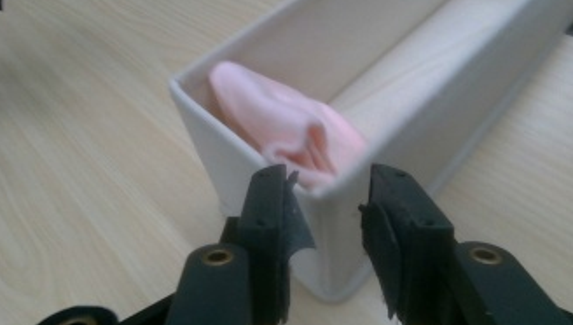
Question: Camera distance of the surface at (346,77)?
Answer: That's 297 mm.

Question: i need the depth for the surface at (53,11)
Answer: It's about 443 mm away.

Question: Estimate how far from the lens the surface at (107,163) is.
Answer: 291 mm.

